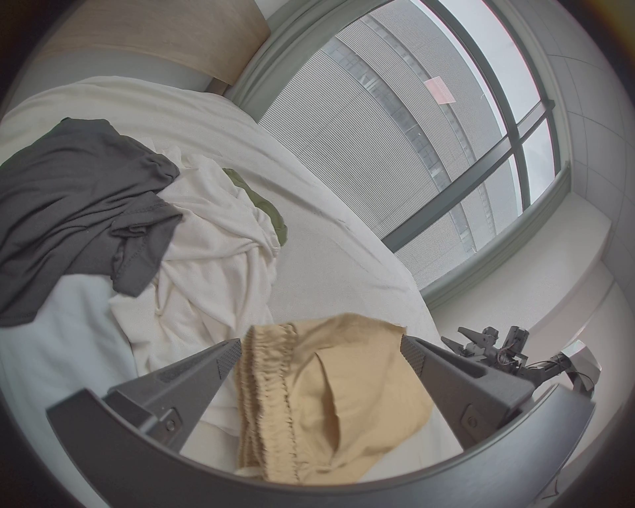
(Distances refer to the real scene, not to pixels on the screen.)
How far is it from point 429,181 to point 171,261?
1.54 metres

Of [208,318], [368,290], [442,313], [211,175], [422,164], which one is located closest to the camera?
[208,318]

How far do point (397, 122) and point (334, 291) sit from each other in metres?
1.19

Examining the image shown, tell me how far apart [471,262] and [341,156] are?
1.60 m

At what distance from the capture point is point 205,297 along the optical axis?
11.5 centimetres

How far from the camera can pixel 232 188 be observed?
225mm

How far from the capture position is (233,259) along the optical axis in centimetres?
15.0

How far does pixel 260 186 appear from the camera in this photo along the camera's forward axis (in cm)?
35.4

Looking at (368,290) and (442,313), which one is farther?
(442,313)

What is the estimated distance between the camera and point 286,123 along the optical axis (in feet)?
2.91

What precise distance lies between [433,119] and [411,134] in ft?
0.71

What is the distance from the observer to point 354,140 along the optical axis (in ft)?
3.16

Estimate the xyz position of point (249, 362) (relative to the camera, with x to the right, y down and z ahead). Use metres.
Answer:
(-0.053, 0.086, 0.116)

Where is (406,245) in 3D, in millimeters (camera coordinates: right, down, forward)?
(803, -84, 1418)

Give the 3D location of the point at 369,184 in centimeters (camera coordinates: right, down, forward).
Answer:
(38.0, -50.9, 114.9)

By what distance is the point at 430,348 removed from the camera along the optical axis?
67 millimetres

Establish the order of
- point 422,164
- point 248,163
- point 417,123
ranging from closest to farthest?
point 248,163 < point 417,123 < point 422,164

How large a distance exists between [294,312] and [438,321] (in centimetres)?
207.2

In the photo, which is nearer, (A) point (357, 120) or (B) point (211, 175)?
(B) point (211, 175)

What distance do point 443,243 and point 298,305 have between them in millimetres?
1795

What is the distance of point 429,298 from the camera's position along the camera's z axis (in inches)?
62.14

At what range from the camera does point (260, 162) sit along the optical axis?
0.43 meters

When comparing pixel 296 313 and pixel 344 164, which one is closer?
pixel 296 313
